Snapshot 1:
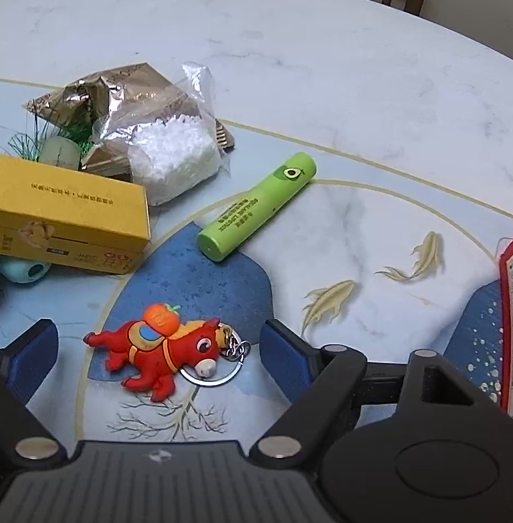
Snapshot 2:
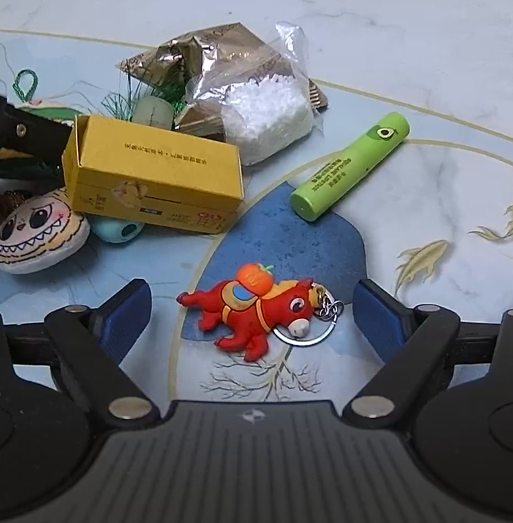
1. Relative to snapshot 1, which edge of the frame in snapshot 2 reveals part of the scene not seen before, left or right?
left
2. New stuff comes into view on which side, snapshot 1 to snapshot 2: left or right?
left
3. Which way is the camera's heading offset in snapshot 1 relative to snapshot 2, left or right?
right
